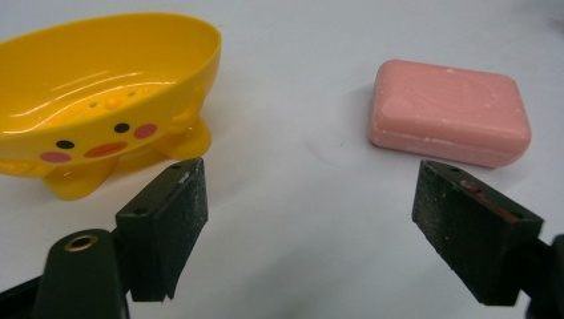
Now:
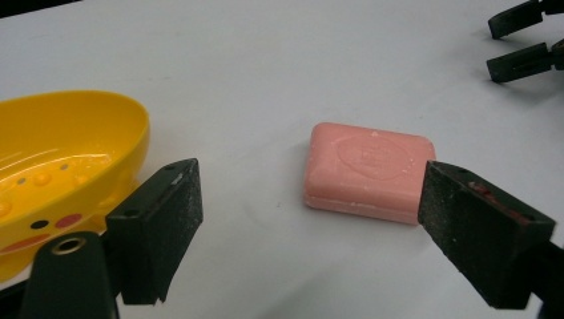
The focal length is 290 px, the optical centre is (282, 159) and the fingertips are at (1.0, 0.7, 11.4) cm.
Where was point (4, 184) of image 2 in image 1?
[77, 106]
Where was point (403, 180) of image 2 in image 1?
[486, 113]
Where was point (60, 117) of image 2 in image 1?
[130, 41]
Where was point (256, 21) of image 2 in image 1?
out of view
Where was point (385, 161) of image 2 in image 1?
[464, 96]
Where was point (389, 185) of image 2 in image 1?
[470, 118]
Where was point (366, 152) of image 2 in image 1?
[442, 87]
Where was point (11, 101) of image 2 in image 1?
[86, 22]
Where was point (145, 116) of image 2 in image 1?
[217, 37]
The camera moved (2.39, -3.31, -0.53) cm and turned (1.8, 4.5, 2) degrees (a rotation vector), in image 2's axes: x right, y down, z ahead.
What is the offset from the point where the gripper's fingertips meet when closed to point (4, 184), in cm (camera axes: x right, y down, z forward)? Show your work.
In image 1: (77, 106)
Lens distortion: small
Corrected for the turn = (77, 106) rotated by (-1.8, -4.5, -2) degrees = (40, 120)
Shift in y = 120 - 184 = -64 px
Pixels from centre = 120 - 159 = -39 px
Depth = (focal length · move down - pixels from centre · move ahead) / shift = (290 · (-3.31) - (-39) · (-0.53)) / (-64) = (-959.9 - 20.67) / (-64) = -980.57 / (-64) = 15.3 cm
Right of the camera = (x - centre x) · depth / focal length = (4 - 282) · 15.3 / 290 = -14.7 cm
Down from the camera = (y - centre y) · depth / focal length = (184 - 159) · 15.3 / 290 = 1.3 cm
Offset = (right, down, depth) - fingertips = (-14.7, 1.3, 15.3) - (1.0, 0.7, 11.4) = (-15.7, 0.6, 3.9) cm
Would the fingertips close on that exact spot? no
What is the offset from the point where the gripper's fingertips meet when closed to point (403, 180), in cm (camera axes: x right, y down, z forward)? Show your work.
In image 1: (486, 113)
Lens distortion: small
Corrected for the turn = (486, 113) rotated by (-1.8, -4.5, -2) degrees = (451, 118)
Shift in y = 118 - 180 = -62 px
Pixels from centre = 118 - 159 = -41 px
Depth = (focal length · move down - pixels from centre · move ahead) / shift = (290 · (-3.31) - (-41) · (-0.53)) / (-62) = (-959.9 - 21.73) / (-62) = -981.63 / (-62) = 15.8 cm
Right of the camera = (x - centre x) · depth / focal length = (403 - 282) · 15.8 / 290 = 6.6 cm
Down from the camera = (y - centre y) · depth / focal length = (180 - 159) · 15.8 / 290 = 1.1 cm
Offset = (right, down, depth) - fingertips = (6.6, 1.1, 15.8) - (1.0, 0.7, 11.4) = (5.6, 0.4, 4.4) cm
Would the fingertips close on that exact spot? no
